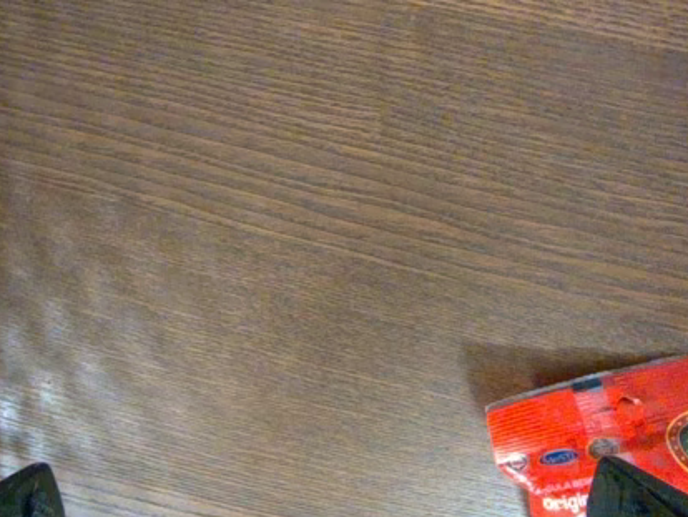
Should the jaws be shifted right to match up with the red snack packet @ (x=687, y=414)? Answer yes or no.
Yes

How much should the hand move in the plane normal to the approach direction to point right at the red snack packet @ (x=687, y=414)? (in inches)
5.5 inches right and 2.3 inches down

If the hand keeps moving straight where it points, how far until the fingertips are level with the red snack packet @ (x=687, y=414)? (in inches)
Approximately 3.8 inches

